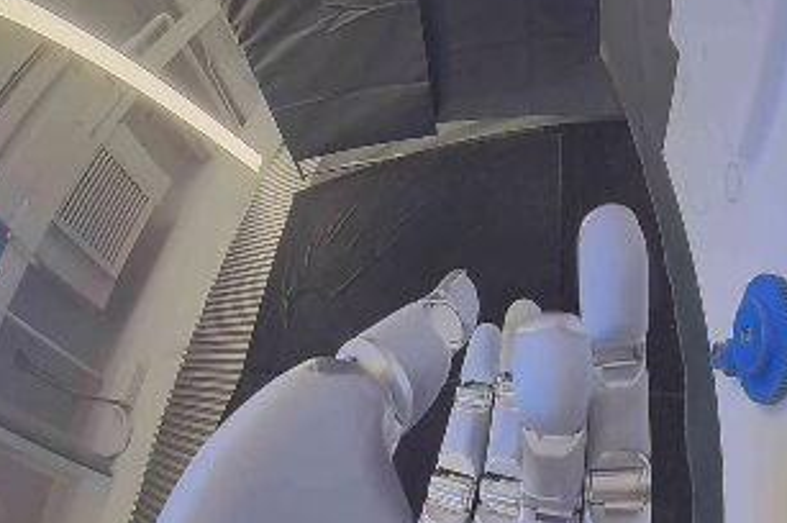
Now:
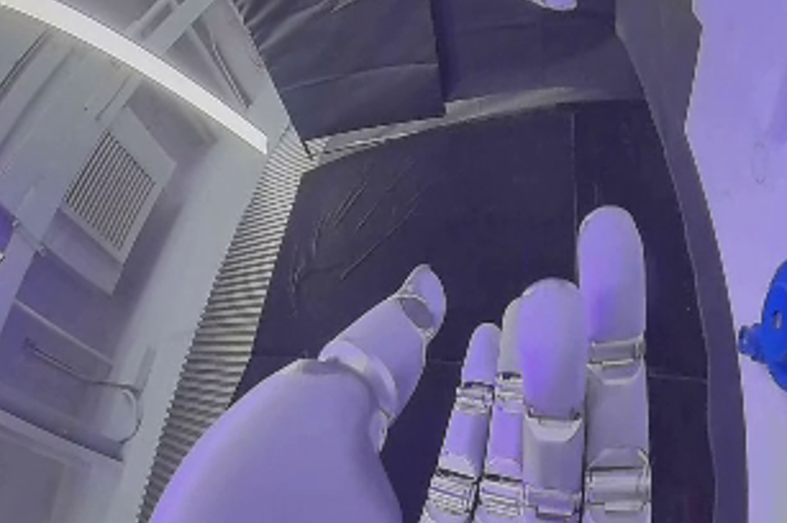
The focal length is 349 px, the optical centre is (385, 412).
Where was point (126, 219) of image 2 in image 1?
[120, 234]
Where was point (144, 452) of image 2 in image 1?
[134, 468]
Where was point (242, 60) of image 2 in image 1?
[236, 79]
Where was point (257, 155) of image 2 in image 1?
[250, 173]
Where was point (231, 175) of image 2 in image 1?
[225, 193]
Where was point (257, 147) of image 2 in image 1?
[250, 165]
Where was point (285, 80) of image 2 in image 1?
[279, 100]
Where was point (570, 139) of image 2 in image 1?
[557, 160]
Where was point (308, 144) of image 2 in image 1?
[301, 165]
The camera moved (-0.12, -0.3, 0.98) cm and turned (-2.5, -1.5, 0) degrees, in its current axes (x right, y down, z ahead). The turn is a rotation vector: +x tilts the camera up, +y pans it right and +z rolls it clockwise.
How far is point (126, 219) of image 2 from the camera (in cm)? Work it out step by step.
In image 1: (120, 234)
Lens distortion: too large to triangulate
Estimated depth ≈ 147.9 cm
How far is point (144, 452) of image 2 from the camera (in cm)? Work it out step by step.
In image 1: (134, 468)
Lens distortion: too large to triangulate
Estimated depth ≈ 130.5 cm
